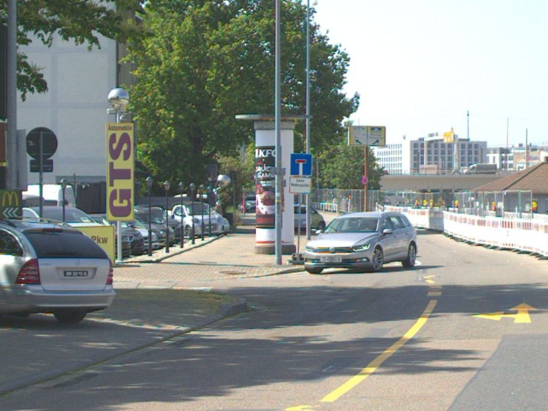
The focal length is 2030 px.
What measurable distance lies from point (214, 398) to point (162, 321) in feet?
36.9

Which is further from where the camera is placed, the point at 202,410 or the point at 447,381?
the point at 447,381

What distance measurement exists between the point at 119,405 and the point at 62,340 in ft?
25.7

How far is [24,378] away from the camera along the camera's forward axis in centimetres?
1912

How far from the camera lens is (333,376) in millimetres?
19155

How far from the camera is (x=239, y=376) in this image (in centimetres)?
1947

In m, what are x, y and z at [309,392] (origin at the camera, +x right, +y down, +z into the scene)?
(0.31, 1.62, 17.64)

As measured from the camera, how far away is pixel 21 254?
86.7 feet

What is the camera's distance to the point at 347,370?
19827mm

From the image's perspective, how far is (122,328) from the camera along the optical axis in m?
27.0

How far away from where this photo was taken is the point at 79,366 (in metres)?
21.0

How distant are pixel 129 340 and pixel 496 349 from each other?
194 inches

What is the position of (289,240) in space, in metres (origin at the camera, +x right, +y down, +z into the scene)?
(0.49, 1.09, 63.30)

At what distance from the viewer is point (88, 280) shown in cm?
2624

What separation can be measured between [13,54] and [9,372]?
15.0m

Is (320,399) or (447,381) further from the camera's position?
(447,381)

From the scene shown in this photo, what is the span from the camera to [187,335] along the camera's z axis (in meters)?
26.6

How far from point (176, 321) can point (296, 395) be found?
37.7ft

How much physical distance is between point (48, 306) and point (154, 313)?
137 inches

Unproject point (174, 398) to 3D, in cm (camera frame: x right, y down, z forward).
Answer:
(-85, 164, 1736)
